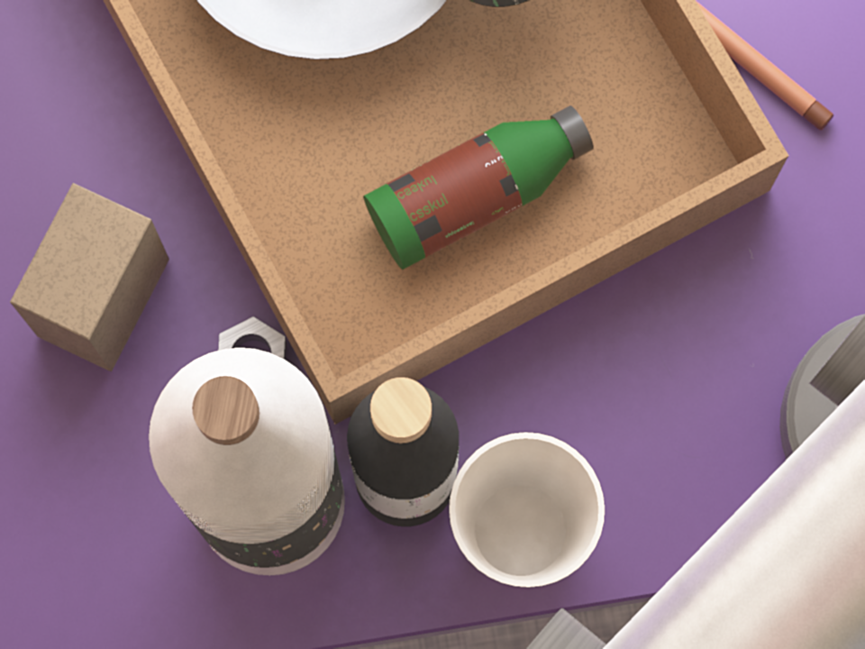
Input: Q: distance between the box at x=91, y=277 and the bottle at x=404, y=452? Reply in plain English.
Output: Straight line: 0.2 m.
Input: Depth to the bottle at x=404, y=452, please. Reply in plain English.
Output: 1.2 m from the camera.
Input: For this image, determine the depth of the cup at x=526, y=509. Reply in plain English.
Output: The depth is 1.4 m.
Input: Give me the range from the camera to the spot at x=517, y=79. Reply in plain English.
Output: The camera is 1.4 m from the spot at x=517, y=79.
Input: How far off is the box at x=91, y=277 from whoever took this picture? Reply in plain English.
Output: The camera is 1.3 m from the box at x=91, y=277.
